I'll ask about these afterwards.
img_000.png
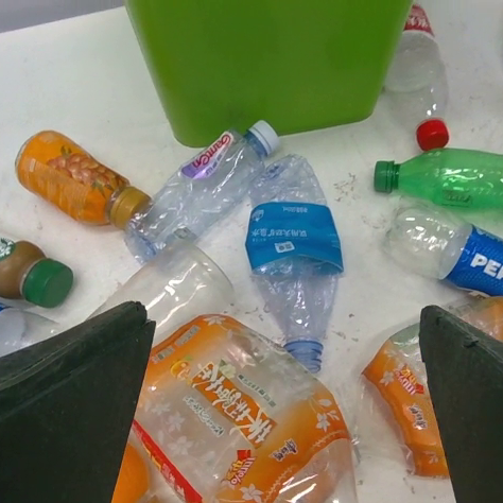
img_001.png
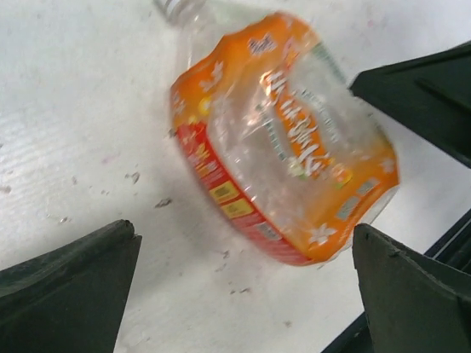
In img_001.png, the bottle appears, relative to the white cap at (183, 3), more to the right.
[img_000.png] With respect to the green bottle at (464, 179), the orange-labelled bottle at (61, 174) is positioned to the left in the frame.
